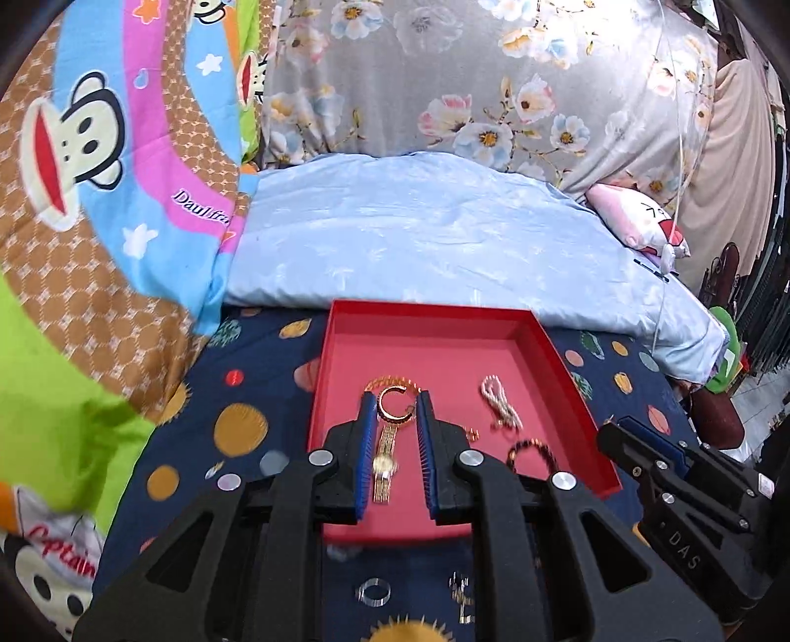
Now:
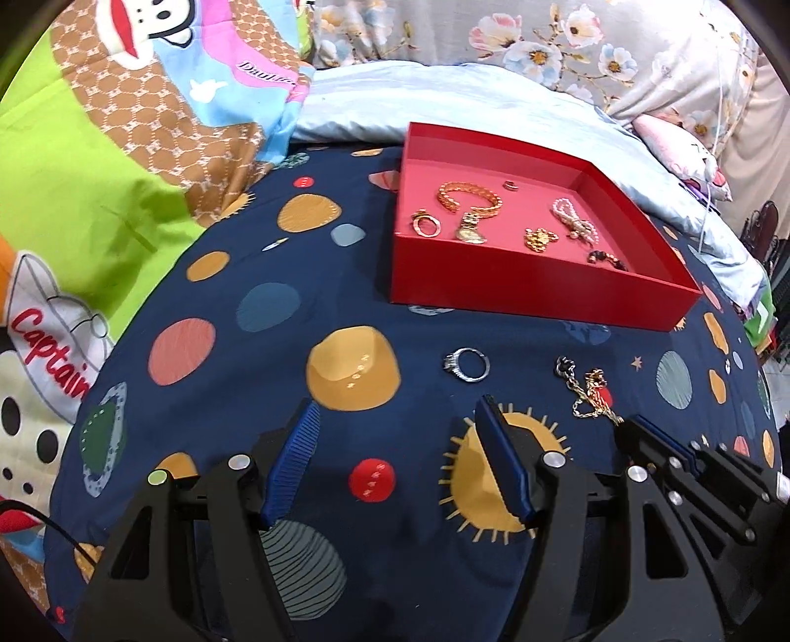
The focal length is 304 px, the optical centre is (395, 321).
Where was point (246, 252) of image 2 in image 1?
[191, 475]
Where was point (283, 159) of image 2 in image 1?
[217, 330]
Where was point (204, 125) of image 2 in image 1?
[137, 294]
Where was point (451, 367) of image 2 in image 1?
[359, 596]
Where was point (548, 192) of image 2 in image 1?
[482, 354]
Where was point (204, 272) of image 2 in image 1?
[161, 490]
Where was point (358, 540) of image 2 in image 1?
out of view
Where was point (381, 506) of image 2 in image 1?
out of view
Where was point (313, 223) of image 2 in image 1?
[244, 444]
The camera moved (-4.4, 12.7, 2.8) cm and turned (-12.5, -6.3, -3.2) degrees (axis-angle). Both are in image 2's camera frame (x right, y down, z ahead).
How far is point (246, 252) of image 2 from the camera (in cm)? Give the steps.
In image 1: (191, 475)
Lens distortion: too large to triangulate
Estimated depth ≈ 20.5 cm
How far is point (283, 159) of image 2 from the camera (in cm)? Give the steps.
In image 1: (217, 330)
Lens distortion: too large to triangulate
Estimated depth ≈ 33.0 cm
